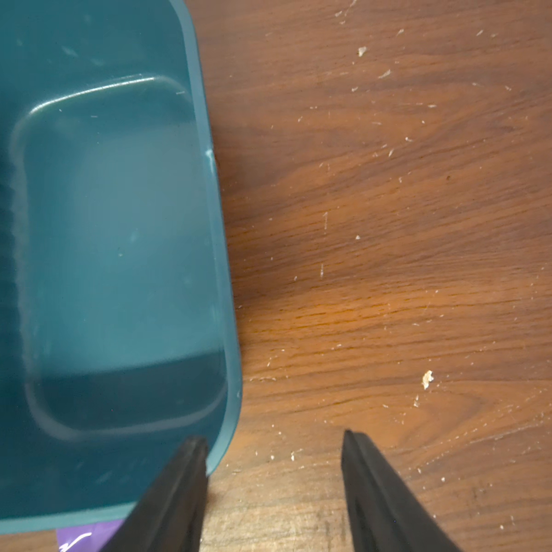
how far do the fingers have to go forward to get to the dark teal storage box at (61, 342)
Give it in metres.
About 0.100 metres.
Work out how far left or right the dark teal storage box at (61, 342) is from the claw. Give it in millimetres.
Left: 132 millimetres.
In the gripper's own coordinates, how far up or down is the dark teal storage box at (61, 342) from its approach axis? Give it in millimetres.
Down: 38 millimetres.
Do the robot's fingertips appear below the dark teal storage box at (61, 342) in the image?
Yes.
